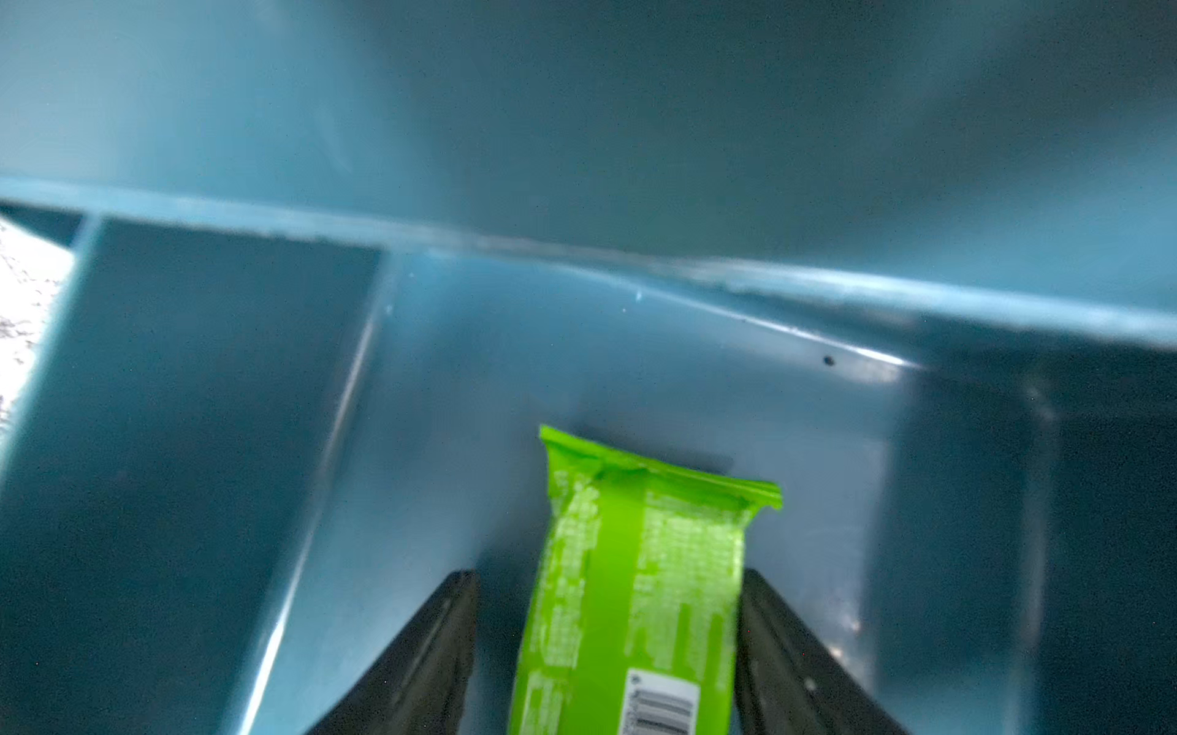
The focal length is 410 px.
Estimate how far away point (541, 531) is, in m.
0.10
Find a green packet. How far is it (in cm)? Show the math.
Location: (627, 652)
Endpoints: (537, 581), (737, 602)
Size in pixels = √((737 - 537)² + (602 - 581)²) = 201 px
Real size ≈ 4.0 cm
Distance = focal length · real size / size in pixels = 410 · 4.0 / 201 = 8.2 cm
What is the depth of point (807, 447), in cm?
10.6
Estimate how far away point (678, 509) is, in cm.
8.5
